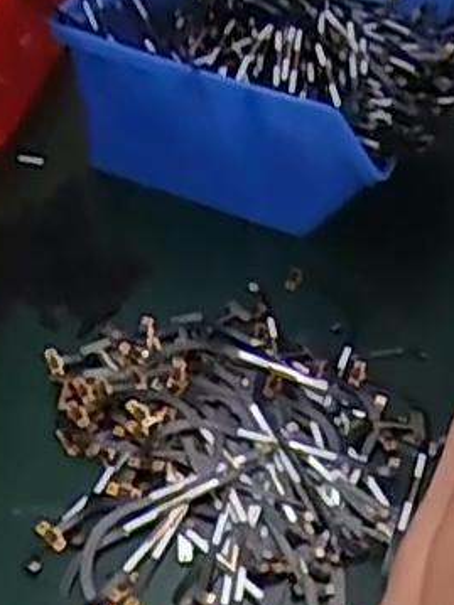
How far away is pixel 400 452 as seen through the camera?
320 millimetres

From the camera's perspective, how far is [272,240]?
39.3cm

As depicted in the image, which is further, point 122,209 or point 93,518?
point 122,209

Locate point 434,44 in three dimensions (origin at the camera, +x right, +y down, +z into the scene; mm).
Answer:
(80, -98, 408)

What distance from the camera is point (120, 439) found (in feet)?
1.065

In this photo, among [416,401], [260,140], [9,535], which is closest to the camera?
[9,535]

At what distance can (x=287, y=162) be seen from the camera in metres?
0.376

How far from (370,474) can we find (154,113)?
0.159 meters

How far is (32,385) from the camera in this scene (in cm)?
34.7

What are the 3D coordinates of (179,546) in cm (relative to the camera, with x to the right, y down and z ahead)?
(-1.4, 7.1, 29.9)

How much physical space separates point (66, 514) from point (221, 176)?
0.149m

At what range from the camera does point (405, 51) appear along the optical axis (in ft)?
1.327

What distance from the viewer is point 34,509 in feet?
1.018

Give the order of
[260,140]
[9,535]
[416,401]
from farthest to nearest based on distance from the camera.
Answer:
[260,140]
[416,401]
[9,535]

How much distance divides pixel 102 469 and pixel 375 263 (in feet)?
0.396

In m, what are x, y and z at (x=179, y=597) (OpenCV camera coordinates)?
(-0.013, 0.083, 0.286)

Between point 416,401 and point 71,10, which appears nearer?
point 416,401

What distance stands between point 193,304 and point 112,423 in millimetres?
62

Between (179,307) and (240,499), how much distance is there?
0.294ft

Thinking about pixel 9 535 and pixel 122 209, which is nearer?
pixel 9 535

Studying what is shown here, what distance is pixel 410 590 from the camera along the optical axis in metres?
0.191

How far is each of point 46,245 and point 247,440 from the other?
0.129 m

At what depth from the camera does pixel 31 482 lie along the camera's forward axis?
31.9cm
